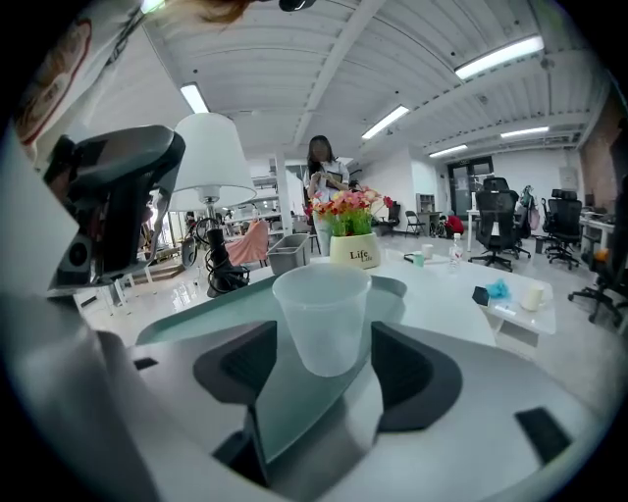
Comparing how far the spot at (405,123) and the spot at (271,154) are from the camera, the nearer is the spot at (405,123).
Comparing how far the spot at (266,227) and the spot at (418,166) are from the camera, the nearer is the spot at (266,227).
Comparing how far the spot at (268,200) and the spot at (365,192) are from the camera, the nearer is the spot at (365,192).
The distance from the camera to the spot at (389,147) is 4.03 m.
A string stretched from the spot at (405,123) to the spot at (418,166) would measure 1.91 m.
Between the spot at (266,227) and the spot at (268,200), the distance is 1.70 m.
